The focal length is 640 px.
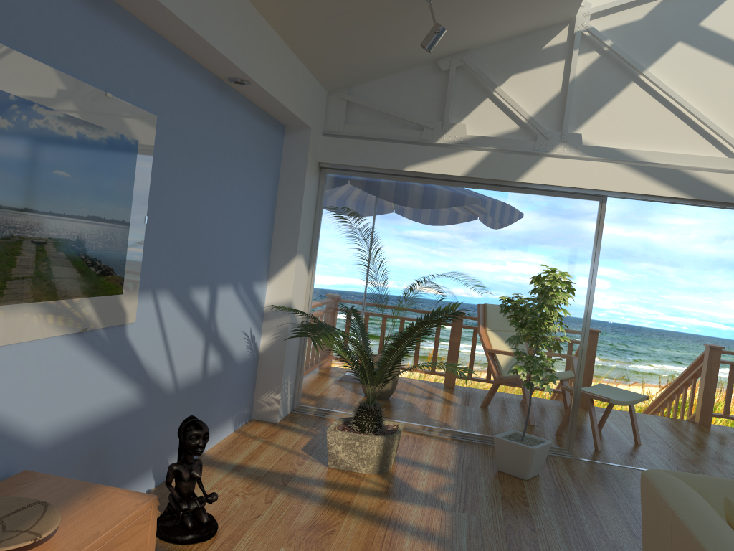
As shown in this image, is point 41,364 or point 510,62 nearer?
point 41,364

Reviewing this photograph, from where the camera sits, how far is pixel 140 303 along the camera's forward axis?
2.94 metres

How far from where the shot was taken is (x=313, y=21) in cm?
367

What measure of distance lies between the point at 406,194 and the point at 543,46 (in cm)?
150

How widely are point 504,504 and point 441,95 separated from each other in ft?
9.77

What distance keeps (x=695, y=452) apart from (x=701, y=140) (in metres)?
2.61

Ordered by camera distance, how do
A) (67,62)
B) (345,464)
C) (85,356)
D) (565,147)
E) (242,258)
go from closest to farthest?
(67,62) → (85,356) → (345,464) → (242,258) → (565,147)

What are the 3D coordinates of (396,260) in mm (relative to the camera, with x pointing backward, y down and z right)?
(-5005, -116, 234)

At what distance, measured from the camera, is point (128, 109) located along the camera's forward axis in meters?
2.63

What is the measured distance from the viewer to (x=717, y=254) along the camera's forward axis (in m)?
10.5

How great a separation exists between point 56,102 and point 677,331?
10.7m

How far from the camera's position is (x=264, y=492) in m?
3.43

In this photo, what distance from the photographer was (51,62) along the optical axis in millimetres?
2150

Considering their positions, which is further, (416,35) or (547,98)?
(547,98)

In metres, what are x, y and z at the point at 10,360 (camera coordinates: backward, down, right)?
(-2.14, 0.29, -1.20)

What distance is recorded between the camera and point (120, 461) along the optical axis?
9.63ft

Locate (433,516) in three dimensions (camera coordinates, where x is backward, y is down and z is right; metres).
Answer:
(-3.39, 1.28, 0.35)

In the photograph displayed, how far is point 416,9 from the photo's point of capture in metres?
3.85

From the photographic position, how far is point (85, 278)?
248 centimetres

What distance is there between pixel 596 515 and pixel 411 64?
3352mm

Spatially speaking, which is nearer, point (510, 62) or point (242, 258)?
point (242, 258)

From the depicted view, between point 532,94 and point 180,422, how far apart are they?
340cm

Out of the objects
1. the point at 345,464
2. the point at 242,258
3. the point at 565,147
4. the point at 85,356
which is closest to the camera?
the point at 85,356
